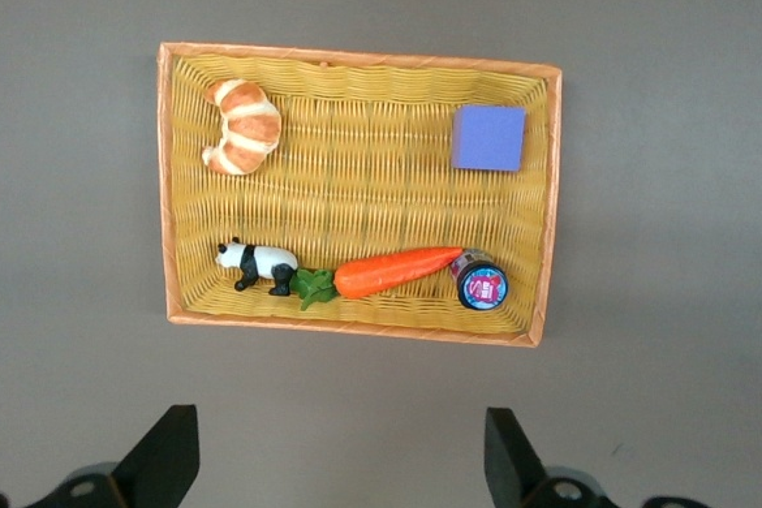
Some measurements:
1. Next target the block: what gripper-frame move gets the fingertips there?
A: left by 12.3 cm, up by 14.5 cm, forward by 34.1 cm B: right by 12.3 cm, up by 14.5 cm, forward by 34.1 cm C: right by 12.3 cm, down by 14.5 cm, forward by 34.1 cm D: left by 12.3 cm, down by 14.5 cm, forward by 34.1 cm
B
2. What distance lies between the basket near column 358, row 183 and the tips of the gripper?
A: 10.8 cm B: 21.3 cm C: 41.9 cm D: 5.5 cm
C
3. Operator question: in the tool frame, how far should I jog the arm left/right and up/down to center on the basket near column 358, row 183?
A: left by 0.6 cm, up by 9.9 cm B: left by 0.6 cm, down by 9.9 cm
A
